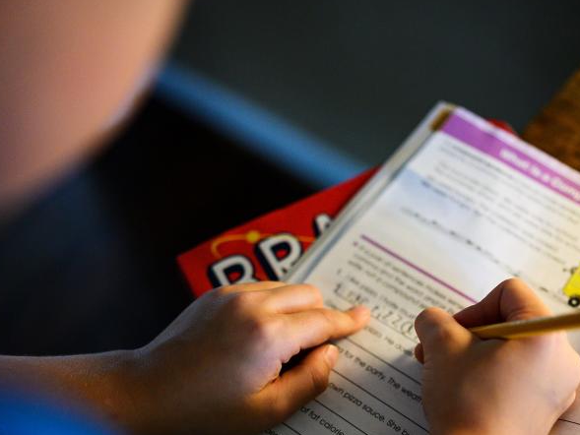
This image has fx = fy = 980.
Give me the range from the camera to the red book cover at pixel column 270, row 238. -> 24.4 in or so.
